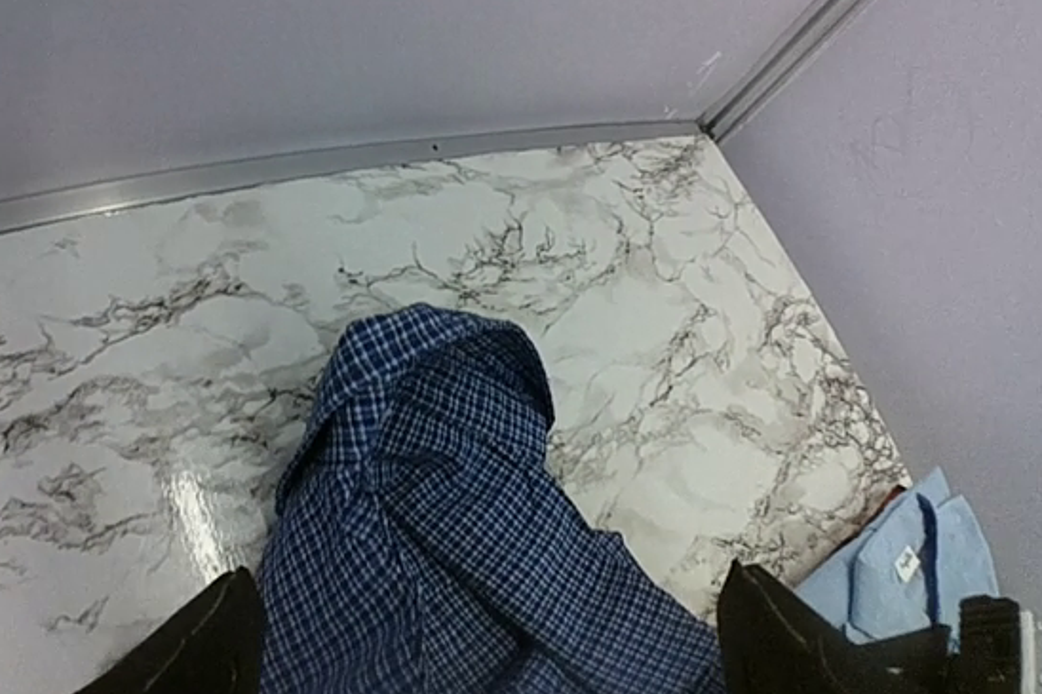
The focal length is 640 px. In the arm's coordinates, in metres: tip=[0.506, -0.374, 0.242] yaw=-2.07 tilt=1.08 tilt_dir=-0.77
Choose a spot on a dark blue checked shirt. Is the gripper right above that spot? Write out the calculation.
Dark blue checked shirt: pixel (438, 582)
Going straight down, the gripper lands at: (308, 629)
Gap right in the image: about 0.077 m
Gap up in the image: about 0.030 m
Image right, in the arm's axes = (cos(yaw), sin(yaw)) = (cos(-2.07), sin(-2.07)) = (-0.479, -0.878)
Image up, in the arm's axes = (-sin(yaw), cos(yaw)) = (0.878, -0.479)
Move = gap right * image right + gap up * image up = 0.077 * (-0.479, -0.878) + 0.030 * (0.878, -0.479) = (-0.011, -0.082) m
New position = tip + move = (0.506, -0.374) + (-0.011, -0.082) = (0.495, -0.456) m
Distance to move = sqrt((-0.011)^2 + (-0.082)^2) = 0.083 m
Lined up (within 0.02 m)? 0.083 >= 0.02, so no
